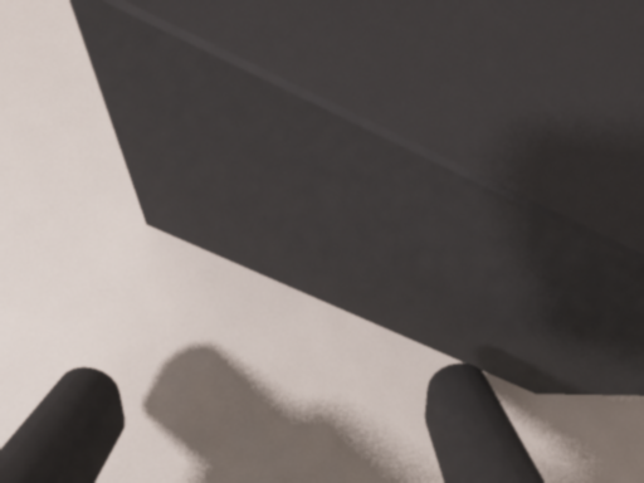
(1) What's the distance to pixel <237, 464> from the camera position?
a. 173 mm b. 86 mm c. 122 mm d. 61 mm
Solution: c
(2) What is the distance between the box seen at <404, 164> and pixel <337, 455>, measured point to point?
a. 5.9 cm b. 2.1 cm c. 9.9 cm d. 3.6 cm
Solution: c
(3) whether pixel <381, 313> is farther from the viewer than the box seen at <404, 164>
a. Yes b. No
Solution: a
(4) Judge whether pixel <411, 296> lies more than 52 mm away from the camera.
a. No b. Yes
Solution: b
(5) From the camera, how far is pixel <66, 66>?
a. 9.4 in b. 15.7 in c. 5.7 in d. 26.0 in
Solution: c
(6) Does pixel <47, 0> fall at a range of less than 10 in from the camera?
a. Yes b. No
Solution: a
